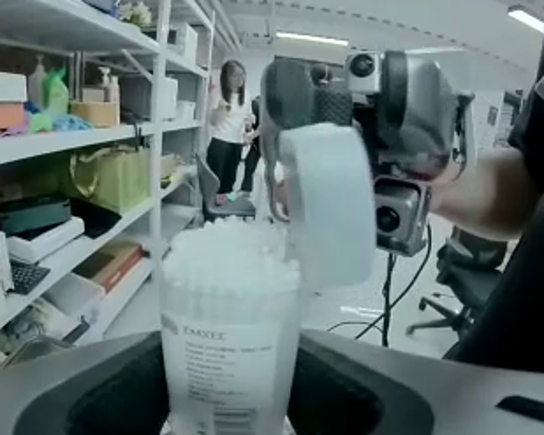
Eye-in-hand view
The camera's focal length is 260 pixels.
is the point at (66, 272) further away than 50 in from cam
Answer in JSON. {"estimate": false}
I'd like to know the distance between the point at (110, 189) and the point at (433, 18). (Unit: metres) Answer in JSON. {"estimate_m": 4.444}
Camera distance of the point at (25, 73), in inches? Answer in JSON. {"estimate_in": 33.4}
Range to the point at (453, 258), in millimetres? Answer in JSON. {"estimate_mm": 1327}
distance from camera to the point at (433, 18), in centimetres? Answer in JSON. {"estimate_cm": 296.0}
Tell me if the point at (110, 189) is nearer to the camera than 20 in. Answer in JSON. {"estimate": false}
